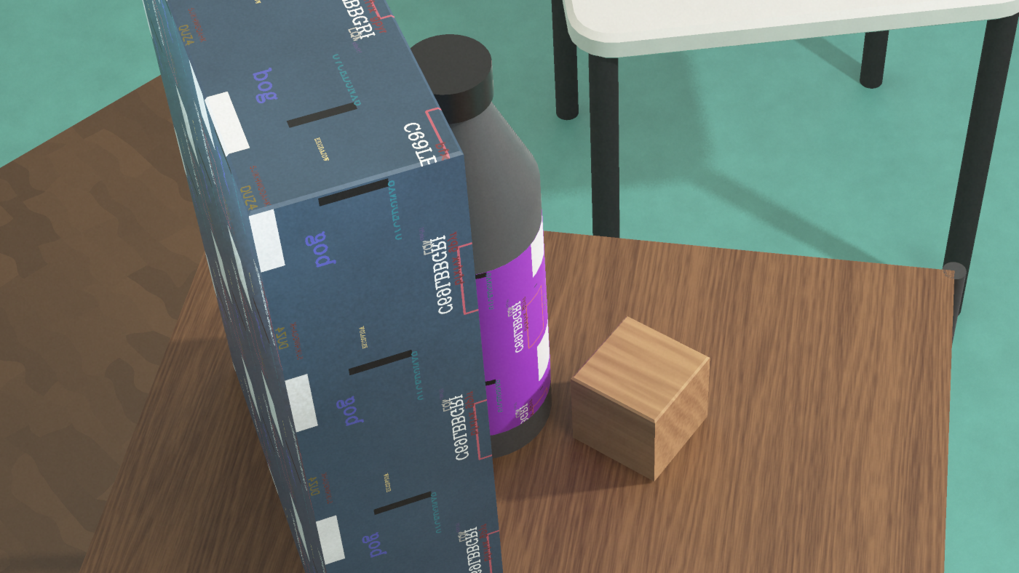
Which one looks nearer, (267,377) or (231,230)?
(231,230)

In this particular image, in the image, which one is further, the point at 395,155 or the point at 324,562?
the point at 324,562

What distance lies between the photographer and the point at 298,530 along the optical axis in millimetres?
666

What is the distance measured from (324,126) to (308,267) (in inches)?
1.41

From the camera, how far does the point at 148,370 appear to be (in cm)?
114.7

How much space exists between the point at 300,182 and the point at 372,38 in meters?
0.06

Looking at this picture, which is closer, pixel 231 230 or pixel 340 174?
pixel 340 174

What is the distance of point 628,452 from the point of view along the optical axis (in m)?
0.72

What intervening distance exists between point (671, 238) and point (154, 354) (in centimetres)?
110.9

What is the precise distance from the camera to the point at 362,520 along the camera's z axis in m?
0.56

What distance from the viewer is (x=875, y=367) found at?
29.81 inches

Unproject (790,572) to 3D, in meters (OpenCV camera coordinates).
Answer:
(0.104, 0.106, 0.695)

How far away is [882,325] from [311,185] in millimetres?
370

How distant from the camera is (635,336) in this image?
2.377 ft

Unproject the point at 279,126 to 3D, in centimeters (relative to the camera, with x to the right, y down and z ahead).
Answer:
(-5.8, -4.1, 47.8)

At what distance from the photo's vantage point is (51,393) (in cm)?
113.9

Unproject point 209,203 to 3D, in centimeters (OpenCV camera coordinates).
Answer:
(-9.6, -2.7, 60.2)

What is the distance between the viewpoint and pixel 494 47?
242.1 cm

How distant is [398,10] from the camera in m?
2.48

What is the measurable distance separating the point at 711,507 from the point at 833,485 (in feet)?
0.16

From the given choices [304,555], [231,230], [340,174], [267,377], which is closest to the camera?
[340,174]

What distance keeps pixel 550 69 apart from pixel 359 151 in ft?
6.35

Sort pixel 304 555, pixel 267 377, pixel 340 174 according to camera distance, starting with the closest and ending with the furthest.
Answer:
pixel 340 174 → pixel 267 377 → pixel 304 555
